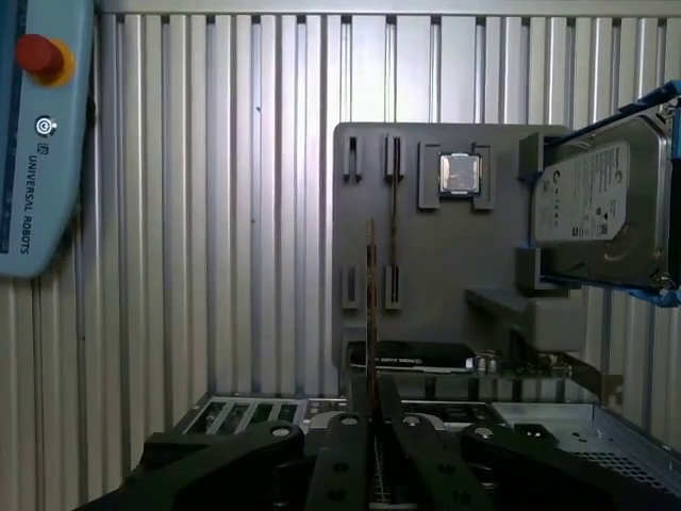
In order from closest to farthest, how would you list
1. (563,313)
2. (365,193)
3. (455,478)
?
(455,478) < (563,313) < (365,193)

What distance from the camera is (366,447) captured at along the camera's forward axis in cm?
10.2

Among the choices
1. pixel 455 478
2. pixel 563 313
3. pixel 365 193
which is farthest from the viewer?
pixel 365 193

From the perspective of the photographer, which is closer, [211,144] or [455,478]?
[455,478]

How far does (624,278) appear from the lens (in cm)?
24.9

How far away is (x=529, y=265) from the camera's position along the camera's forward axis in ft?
1.121

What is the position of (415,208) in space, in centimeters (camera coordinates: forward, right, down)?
(36.3, 6.4, -4.5)

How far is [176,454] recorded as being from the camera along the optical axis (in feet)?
0.789

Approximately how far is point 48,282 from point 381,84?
1.131 ft

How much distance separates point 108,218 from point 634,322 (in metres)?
0.481

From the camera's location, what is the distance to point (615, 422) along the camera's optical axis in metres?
0.342

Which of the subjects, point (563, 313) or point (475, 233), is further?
point (475, 233)

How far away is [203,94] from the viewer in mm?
367

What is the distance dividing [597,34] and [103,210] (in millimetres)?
462

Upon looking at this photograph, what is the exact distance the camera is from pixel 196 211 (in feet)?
1.217

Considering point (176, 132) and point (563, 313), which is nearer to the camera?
point (563, 313)

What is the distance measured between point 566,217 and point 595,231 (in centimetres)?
3.5

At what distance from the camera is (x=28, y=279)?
1.227 ft

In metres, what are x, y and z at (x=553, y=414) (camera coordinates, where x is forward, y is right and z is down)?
(0.369, 0.188, 0.137)

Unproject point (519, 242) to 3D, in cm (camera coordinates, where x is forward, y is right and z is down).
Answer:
(36.5, 15.6, -1.5)

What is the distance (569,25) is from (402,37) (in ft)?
0.496

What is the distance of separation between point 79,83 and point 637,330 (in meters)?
0.519

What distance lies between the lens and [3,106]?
334 millimetres
